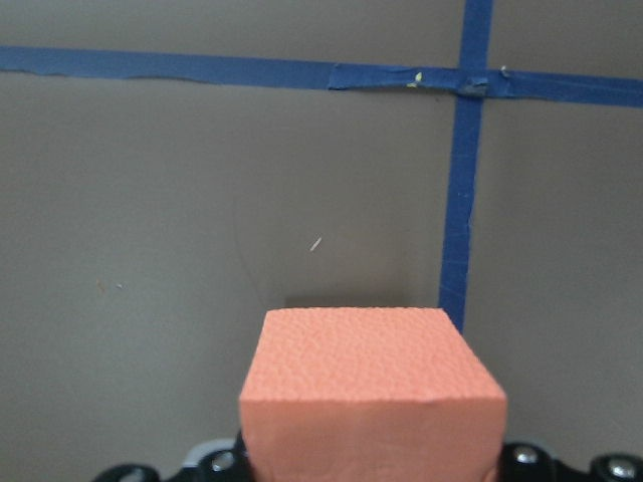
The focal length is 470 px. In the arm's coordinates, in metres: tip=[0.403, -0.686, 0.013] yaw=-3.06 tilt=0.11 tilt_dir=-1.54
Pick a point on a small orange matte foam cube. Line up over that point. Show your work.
Small orange matte foam cube: at (358, 394)
Where the gripper would land: (358, 410)
Error right in the image ≈ -0.002 m
Error up in the image ≈ 0.021 m
Image right, in the arm's axes = (cos(yaw), sin(yaw)) = (cos(-3.06), sin(-3.06)) = (-0.997, -0.082)
Image up, in the arm's axes = (-sin(yaw), cos(yaw)) = (0.082, -0.997)
Move = error right × image right + error up × image up = -0.002 × (-0.997, -0.082) + 0.021 × (0.082, -0.997) = (0.004, -0.021) m
New position = tip + move = (0.403, -0.686) + (0.004, -0.021) = (0.407, -0.707) m
Length of the move = √(0.004² + (-0.021)²) = 0.021 m
Lined up before moving (within 0.02 m)? 0.021 ≥ 0.02, so no
